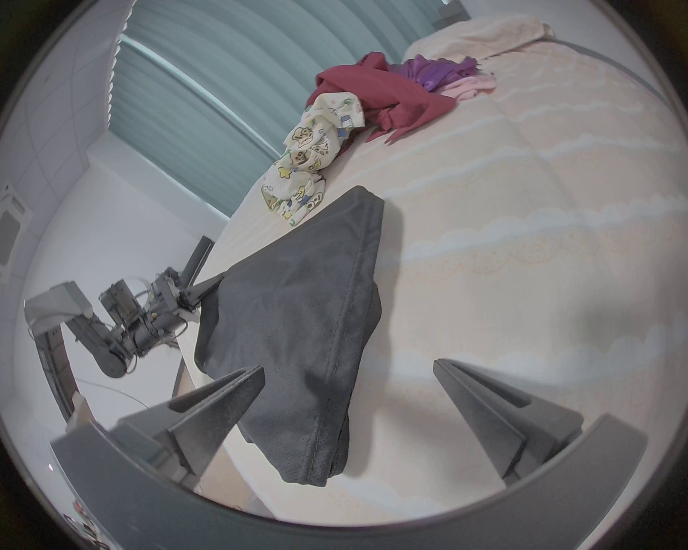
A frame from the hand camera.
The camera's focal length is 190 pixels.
[request] Could you estimate how far point 368,249 is from the camera (mm)? Use a full sentence.
[reply] The camera sees point 368,249 at a depth of 121 mm.
[request] So how far away from us is point 455,269 in this picture (mm)? Use a full sentence.
[reply] Measured from the camera, point 455,269 is 103 mm away.
[request] At what distance from the camera does point 403,309 appear (mm)? Use a full sentence.
[reply] Measured from the camera, point 403,309 is 114 mm away.
[request] What's the camera depth reading for point 412,428 (mm)? Use a full sentence.
[reply] The camera sees point 412,428 at a depth of 76 mm.
[request] What's the distance to point 313,326 from the camera position (mm)? Use a full sentence.
[reply] Point 313,326 is at a depth of 112 mm.
[request] Which one is deeper in the image, point 406,283 or point 500,358? Use a full sentence.
[reply] Checking point 500,358 against point 406,283, the farther from the camera turns out to be point 406,283.
